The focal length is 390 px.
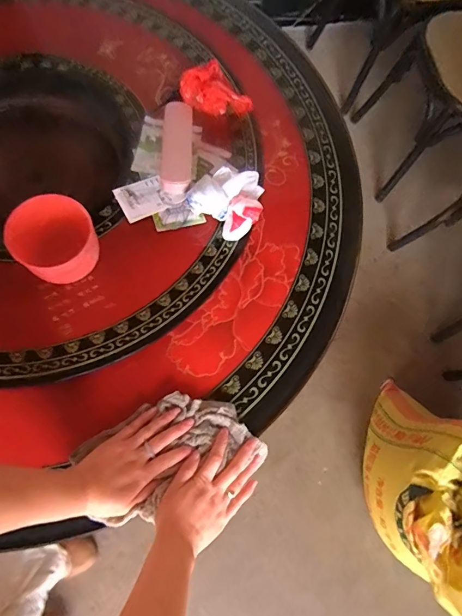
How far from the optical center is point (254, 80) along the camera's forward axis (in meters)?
0.78

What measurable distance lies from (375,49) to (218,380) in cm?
135.4

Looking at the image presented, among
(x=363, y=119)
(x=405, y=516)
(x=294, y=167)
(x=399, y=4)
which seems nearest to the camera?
(x=294, y=167)

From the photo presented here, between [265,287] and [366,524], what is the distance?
0.86 m

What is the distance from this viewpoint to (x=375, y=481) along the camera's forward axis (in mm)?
1047

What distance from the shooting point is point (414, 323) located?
3.914 ft

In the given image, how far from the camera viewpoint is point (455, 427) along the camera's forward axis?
90.8 centimetres

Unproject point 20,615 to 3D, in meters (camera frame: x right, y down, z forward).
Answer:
(-0.473, 0.693, 0.878)

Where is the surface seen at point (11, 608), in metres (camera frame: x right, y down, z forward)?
(-0.475, 0.650, 0.845)

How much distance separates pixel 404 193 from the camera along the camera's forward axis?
57.93 inches

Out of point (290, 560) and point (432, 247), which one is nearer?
point (290, 560)

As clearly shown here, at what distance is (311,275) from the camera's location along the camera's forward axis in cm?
66.1

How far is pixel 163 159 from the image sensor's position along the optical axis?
597 millimetres

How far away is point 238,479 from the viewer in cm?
53.9

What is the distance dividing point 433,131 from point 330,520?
1.19m

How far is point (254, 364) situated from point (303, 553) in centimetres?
78.0

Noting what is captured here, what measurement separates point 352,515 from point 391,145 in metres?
1.29

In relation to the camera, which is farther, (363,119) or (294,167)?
(363,119)

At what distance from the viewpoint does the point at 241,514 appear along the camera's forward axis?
110.2 cm

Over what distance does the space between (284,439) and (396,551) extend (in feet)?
1.27

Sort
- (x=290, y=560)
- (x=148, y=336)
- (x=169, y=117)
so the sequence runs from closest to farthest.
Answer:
1. (x=148, y=336)
2. (x=169, y=117)
3. (x=290, y=560)

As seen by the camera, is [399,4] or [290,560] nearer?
[290,560]

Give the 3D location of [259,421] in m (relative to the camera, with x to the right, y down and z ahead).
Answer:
(0.042, 0.171, 0.586)
